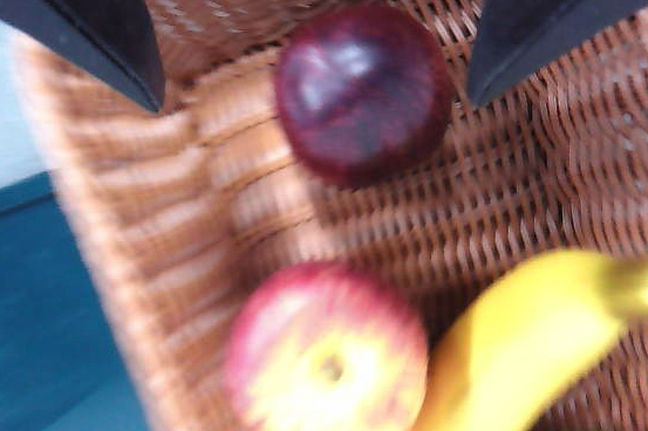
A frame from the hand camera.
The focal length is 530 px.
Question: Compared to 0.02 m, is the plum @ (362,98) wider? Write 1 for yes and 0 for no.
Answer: 1

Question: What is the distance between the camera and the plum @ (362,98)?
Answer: 0.154 m.

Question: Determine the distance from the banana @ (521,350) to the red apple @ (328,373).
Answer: 0.061 m.

